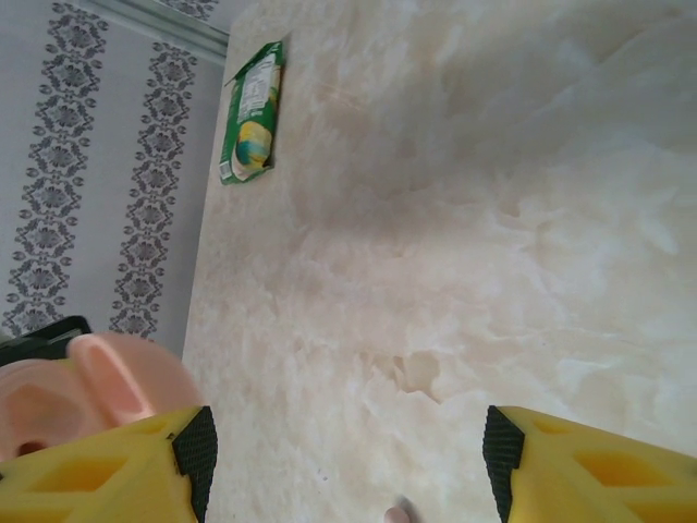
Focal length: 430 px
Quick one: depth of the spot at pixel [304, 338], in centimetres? It's about 37.3 centimetres away.
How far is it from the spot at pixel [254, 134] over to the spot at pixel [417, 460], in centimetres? Approximately 37.3 centimetres.
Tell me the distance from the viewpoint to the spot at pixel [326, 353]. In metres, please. 0.340 metres or so.
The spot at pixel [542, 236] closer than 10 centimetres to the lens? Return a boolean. False
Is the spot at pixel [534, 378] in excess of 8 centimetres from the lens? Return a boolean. True
